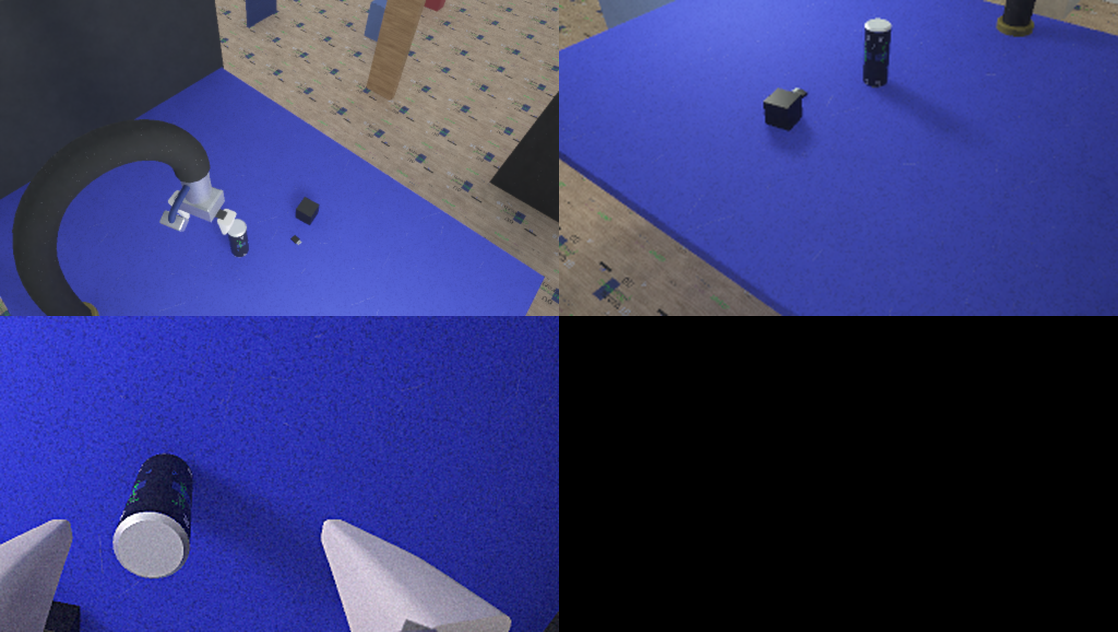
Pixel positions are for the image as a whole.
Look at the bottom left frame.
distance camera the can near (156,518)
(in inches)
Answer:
The depth is 10.0 in.
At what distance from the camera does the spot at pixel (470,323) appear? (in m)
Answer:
Depth: 0.382 m.
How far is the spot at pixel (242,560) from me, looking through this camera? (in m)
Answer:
Its depth is about 0.430 m.
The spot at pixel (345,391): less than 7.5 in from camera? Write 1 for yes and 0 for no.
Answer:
0
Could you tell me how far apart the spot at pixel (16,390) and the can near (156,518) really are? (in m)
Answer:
Best guess: 0.211 m.
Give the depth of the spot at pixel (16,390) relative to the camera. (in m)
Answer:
0.324 m or so.
